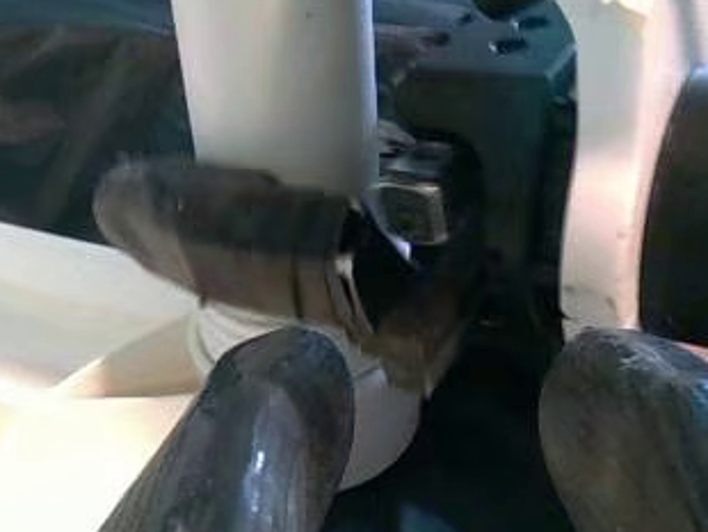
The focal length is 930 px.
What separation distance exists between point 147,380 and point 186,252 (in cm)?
5.2

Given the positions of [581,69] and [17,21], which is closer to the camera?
[581,69]

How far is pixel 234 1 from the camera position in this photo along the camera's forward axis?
13.3 cm

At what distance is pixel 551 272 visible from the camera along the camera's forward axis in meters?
0.133

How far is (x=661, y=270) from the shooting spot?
0.408 feet

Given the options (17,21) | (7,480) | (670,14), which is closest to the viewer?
(670,14)

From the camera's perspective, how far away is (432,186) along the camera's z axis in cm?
12.7

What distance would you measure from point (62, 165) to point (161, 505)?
21.8 centimetres

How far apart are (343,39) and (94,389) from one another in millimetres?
89

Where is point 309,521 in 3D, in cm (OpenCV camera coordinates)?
(-0.4, 2.1, 7.7)

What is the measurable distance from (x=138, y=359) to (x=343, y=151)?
0.067 m

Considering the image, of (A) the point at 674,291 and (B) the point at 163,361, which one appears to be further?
(B) the point at 163,361

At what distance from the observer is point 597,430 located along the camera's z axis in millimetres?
87

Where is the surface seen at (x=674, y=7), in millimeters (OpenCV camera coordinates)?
(40, -32, 114)

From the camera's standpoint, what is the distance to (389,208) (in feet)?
0.424

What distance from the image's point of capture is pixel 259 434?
0.237 feet

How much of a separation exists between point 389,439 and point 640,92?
0.097m

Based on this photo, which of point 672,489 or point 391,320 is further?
point 391,320

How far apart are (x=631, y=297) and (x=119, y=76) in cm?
19.4

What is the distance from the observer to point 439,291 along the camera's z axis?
5.32 inches

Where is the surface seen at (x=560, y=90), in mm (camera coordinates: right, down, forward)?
(29, -24, 127)

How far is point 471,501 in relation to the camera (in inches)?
7.21

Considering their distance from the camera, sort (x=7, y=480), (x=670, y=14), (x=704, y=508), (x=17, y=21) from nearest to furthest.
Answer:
(x=704, y=508), (x=670, y=14), (x=7, y=480), (x=17, y=21)
